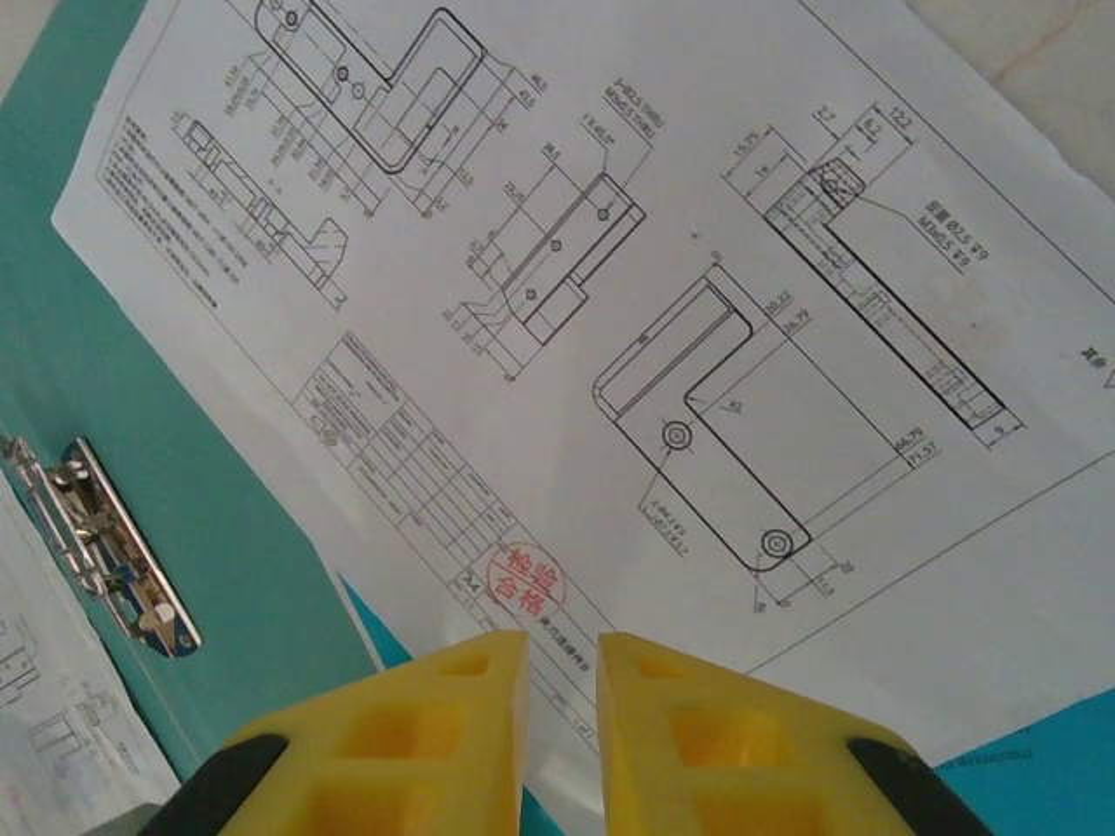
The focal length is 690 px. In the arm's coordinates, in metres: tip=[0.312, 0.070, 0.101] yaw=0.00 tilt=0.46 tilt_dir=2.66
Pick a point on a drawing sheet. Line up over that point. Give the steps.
Drawing sheet: at (683, 326)
Going straight down, the gripper lands at: (704, 473)
Error right in the picture: about -0.007 m
Error up in the picture: about 0.036 m
Picture right, in the arm's axes = (cos(yaw), sin(yaw)) = (cos(0.00), sin(0.00)) = (1.000, 0.000)
Picture up, in the arm's axes = (-sin(yaw), cos(yaw)) = (0.000, 1.000)
Move = error right * picture right + error up * picture up = -0.007 * (1.000, 0.000) + 0.036 * (0.000, 1.000) = (-0.007, 0.036) m
Target = tip + move = (0.312, 0.070) + (-0.007, 0.036) = (0.305, 0.106) m
Distance to move = sqrt((-0.007)^2 + 0.036^2) = 0.037 m
Lined up before the move (within 0.02 m)? 0.037 >= 0.02, so no
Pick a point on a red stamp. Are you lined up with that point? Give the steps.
Red stamp: at (525, 575)
Going straight down, the gripper lands at: (704, 473)
Error right in the picture: about -0.050 m
Error up in the picture: about -0.039 m
Picture right, in the arm's axes = (cos(yaw), sin(yaw)) = (cos(0.00), sin(0.00)) = (1.000, 0.000)
Picture up, in the arm's axes = (-sin(yaw), cos(yaw)) = (0.000, 1.000)
Move = error right * picture right + error up * picture up = -0.050 * (1.000, 0.000) + (-0.039) * (0.000, 1.000) = (-0.050, -0.039) m
Target = tip + move = (0.312, 0.070) + (-0.050, -0.039) = (0.262, 0.031) m
Distance to move = sqrt((-0.050)^2 + (-0.039)^2) = 0.063 m
Lined up (within 0.02 m)? 0.063 >= 0.02, so no
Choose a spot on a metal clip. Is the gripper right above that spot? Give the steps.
Metal clip: at (79, 512)
Going straight down, the gripper lands at: (704, 473)
Error right in the picture: about -0.251 m
Error up in the picture: about -0.052 m
Picture right, in the arm's axes = (cos(yaw), sin(yaw)) = (cos(0.00), sin(0.00)) = (1.000, 0.000)
Picture up, in the arm's axes = (-sin(yaw), cos(yaw)) = (0.000, 1.000)
Move = error right * picture right + error up * picture up = -0.251 * (1.000, 0.000) + (-0.052) * (0.000, 1.000) = (-0.251, -0.052) m
Target = tip + move = (0.312, 0.070) + (-0.251, -0.052) = (0.061, 0.018) m
Distance to move = sqrt((-0.251)^2 + (-0.052)^2) = 0.256 m
Lined up (within 0.02 m)? 0.256 >= 0.02, so no
